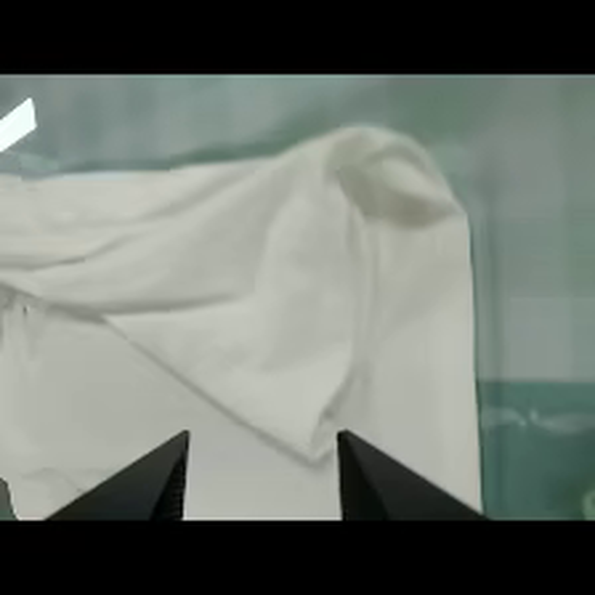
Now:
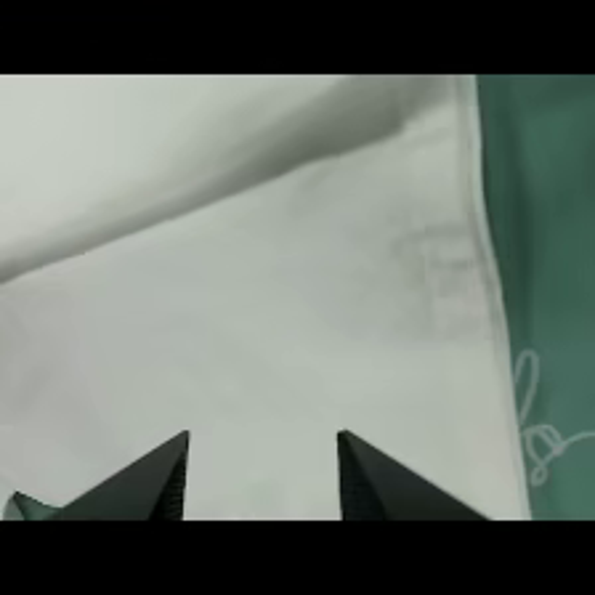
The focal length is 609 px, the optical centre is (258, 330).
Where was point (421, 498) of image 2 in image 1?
on the gripper
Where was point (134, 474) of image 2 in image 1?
on the gripper
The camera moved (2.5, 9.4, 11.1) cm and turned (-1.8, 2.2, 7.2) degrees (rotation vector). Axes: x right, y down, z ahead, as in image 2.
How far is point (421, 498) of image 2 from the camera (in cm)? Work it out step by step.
Same point in image 1: it moves with the camera, so can't triangulate
Depth ≈ 14.3 cm
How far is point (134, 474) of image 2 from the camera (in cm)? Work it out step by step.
Same point in image 1: it moves with the camera, so can't triangulate
Depth ≈ 15.6 cm
